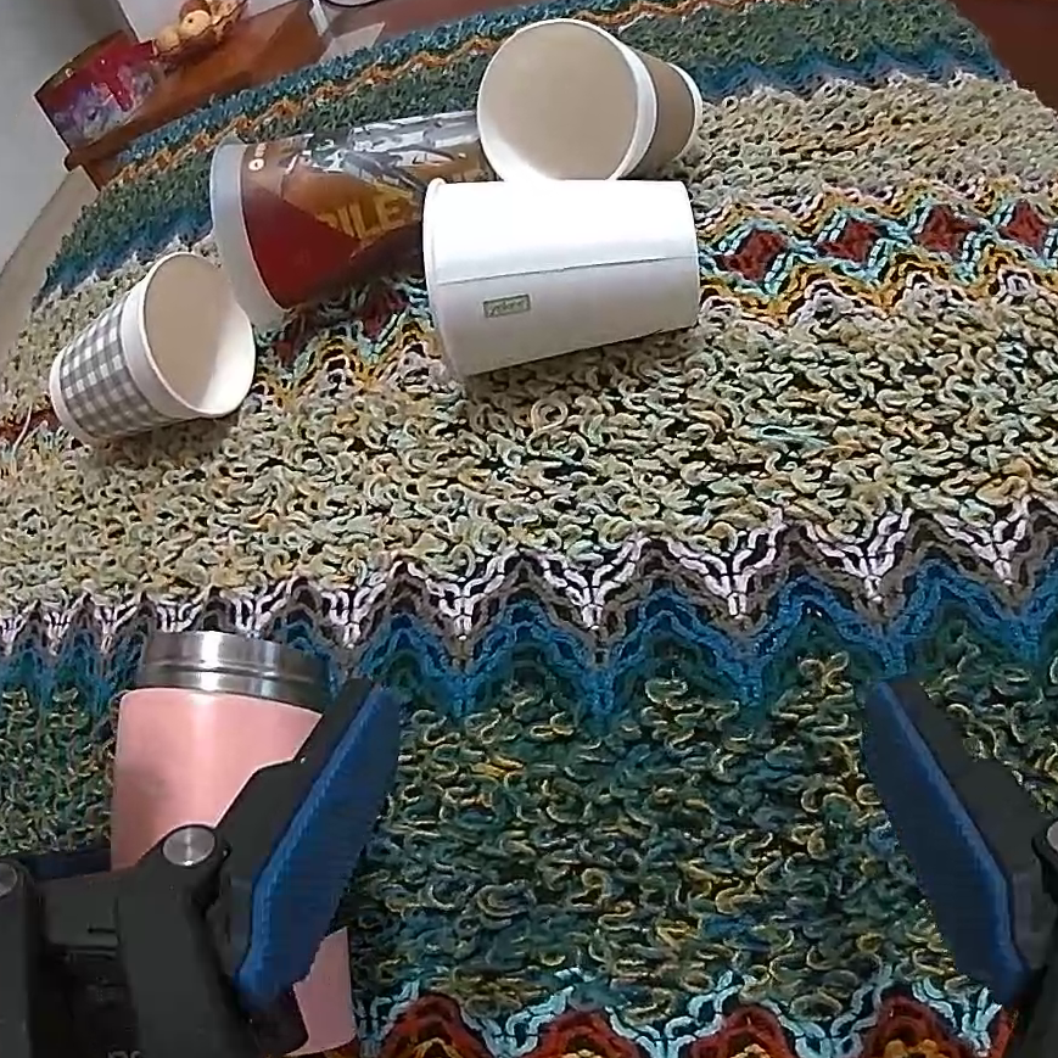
Q: For this image, determine the depth of the knitted zigzag cloth. Reply in plain English.
A: The knitted zigzag cloth sits about 227mm away.
Q: how long is the thing, the white paper cup near [531, 268]
Reply in plain English.
A: Best guess, 85mm.
Q: Am I right that the white paper cup near [531, 268] is wider than 100mm? Reply YES or NO.
A: NO
Q: What distance is there between the knitted zigzag cloth near [942, 438] and the white paper cup near [531, 268]? Reply in plain English.
A: Roughly 140mm.
